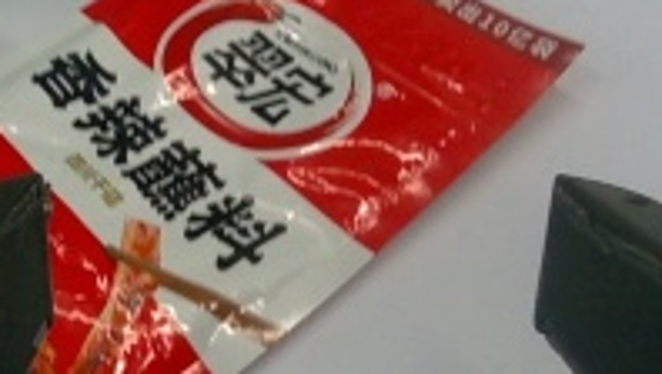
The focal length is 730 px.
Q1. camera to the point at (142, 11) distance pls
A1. About 27.4 cm from the camera.

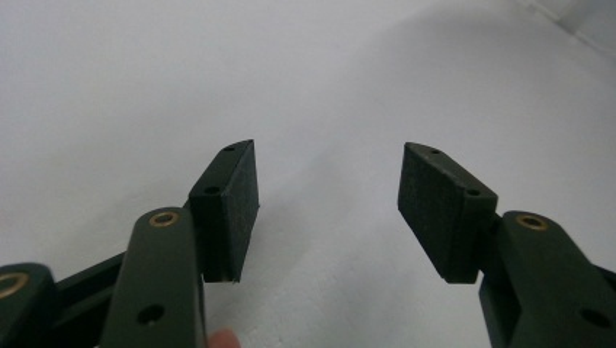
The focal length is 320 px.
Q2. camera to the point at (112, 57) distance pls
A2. About 15.1 cm from the camera.

